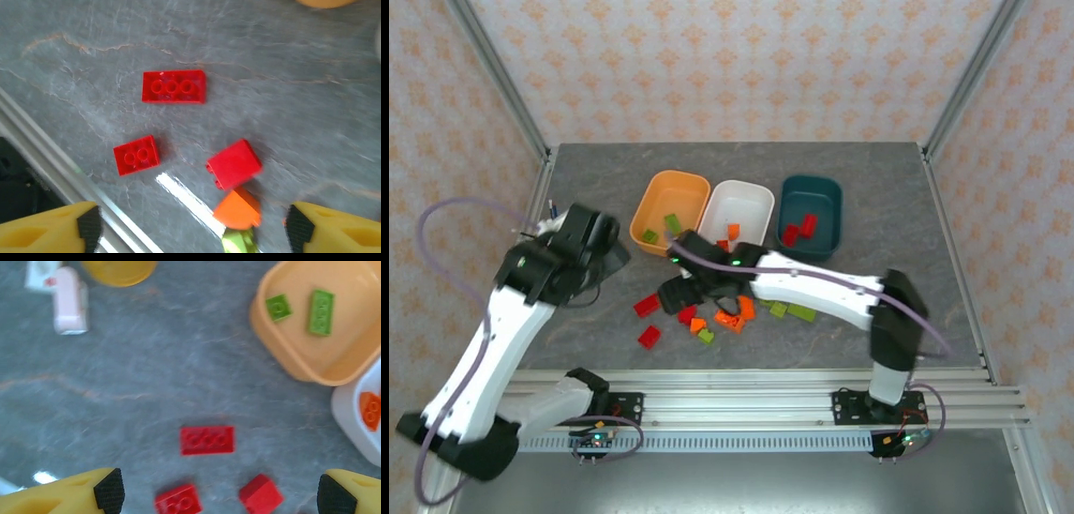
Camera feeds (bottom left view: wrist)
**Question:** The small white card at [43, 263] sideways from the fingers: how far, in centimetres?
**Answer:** Left by 20.1 cm.

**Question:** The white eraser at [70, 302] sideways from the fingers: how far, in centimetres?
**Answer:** Left by 16.1 cm.

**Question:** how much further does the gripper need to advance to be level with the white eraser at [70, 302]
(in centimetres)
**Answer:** 22.6 cm.

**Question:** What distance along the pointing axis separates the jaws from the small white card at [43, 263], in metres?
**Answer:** 0.261 m.

